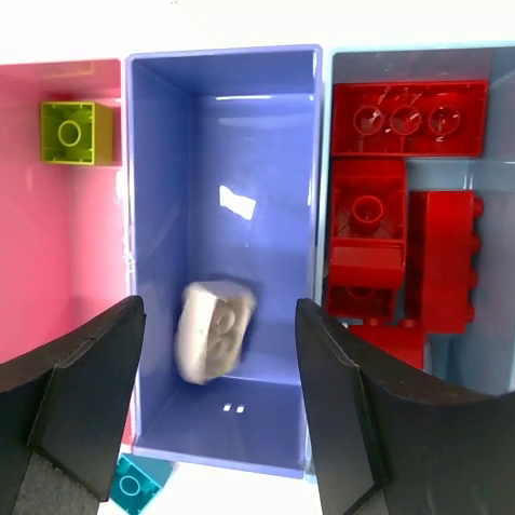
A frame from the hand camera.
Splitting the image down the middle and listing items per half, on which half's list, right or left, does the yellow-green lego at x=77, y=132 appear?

Left

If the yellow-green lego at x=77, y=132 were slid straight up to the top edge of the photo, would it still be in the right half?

No

